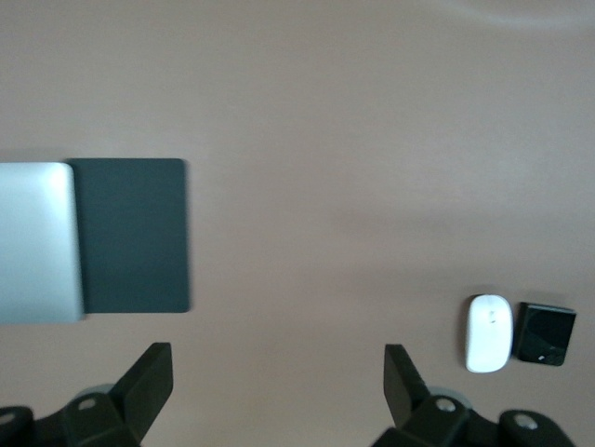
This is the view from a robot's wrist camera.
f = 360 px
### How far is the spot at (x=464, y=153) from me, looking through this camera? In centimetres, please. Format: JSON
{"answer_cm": 49}

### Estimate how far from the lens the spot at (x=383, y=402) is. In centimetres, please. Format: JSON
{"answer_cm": 52}

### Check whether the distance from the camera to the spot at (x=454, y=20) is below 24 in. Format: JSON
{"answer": true}

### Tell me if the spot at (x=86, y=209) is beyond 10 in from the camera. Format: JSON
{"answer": true}

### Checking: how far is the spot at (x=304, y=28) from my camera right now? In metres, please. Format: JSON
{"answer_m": 0.46}

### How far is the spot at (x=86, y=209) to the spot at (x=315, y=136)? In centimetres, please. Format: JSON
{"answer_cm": 32}

